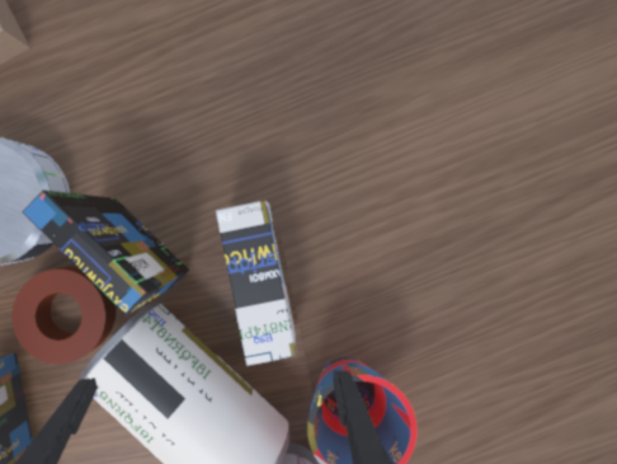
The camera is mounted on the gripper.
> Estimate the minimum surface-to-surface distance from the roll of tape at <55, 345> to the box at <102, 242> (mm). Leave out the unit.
33
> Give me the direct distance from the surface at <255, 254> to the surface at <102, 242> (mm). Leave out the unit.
82
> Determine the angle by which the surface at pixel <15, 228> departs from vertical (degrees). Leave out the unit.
90
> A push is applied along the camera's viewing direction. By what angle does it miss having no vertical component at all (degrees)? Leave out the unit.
86
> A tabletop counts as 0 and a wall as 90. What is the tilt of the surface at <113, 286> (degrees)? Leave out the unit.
0
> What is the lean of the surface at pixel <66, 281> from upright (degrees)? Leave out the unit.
90
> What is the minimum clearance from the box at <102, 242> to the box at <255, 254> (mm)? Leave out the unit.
36
